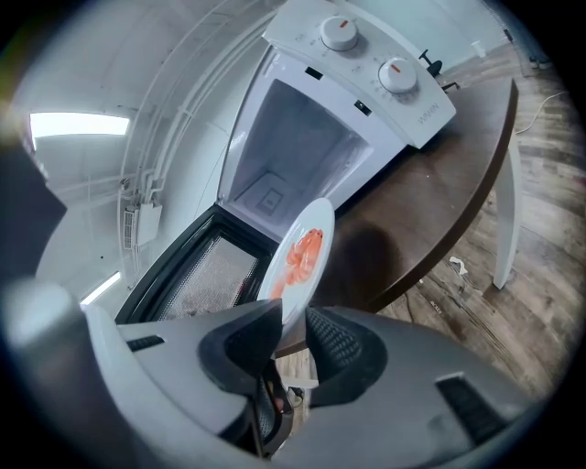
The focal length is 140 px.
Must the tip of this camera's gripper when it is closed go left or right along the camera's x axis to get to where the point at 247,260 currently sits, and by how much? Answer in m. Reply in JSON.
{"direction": "left", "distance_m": 0.098}

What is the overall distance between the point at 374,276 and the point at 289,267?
0.092m

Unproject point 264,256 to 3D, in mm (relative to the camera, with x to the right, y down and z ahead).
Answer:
(-72, 55, 319)

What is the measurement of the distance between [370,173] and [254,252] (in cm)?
28.1

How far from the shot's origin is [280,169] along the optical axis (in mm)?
479

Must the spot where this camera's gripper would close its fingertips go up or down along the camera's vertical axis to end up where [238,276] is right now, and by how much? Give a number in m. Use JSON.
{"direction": "down", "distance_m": 0.038}

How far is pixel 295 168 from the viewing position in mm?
466

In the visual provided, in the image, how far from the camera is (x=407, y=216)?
121 mm

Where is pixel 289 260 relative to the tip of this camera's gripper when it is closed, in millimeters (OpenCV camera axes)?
(1, -19, 59)

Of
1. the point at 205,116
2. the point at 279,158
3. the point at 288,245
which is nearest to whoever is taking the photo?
the point at 288,245

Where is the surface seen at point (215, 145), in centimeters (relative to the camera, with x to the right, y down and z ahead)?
(-125.8, -139.9, 181.6)

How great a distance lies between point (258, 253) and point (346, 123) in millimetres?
299

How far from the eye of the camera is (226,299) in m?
0.234

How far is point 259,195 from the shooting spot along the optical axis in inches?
16.51

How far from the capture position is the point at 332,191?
230mm

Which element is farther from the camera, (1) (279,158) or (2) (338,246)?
(1) (279,158)

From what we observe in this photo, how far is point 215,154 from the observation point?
6.149ft

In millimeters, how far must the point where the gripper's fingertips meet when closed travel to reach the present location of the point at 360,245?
117

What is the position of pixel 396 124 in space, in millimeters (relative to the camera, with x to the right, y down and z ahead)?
(122, -131, 118)

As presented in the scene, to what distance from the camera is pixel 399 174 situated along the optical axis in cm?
16.4

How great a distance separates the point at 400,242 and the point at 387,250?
0.015 m

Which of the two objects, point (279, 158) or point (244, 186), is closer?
point (244, 186)

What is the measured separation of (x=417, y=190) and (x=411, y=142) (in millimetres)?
68

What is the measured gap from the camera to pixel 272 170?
0.482 meters

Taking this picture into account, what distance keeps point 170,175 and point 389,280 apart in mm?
3210

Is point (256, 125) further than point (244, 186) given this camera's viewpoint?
No

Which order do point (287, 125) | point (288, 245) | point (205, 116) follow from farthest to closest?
point (205, 116) → point (287, 125) → point (288, 245)
